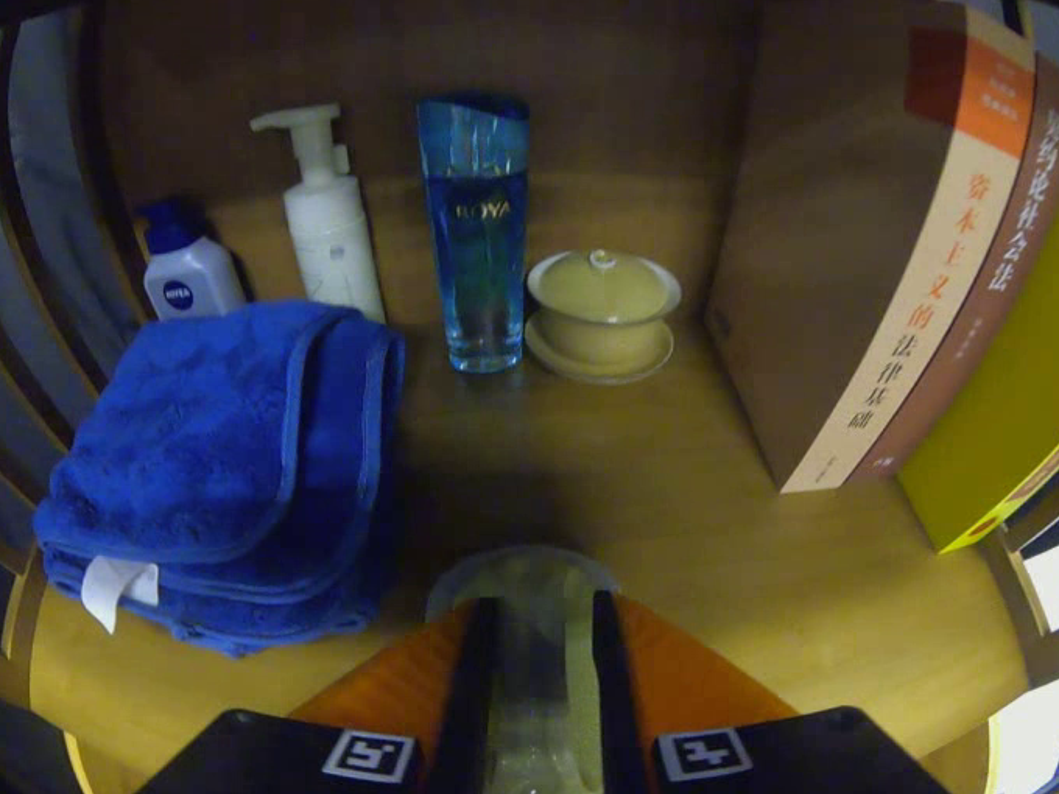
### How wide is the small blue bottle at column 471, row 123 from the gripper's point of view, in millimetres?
Probably around 45 millimetres.

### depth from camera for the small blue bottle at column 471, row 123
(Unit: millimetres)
The small blue bottle at column 471, row 123 sits about 186 millimetres away.

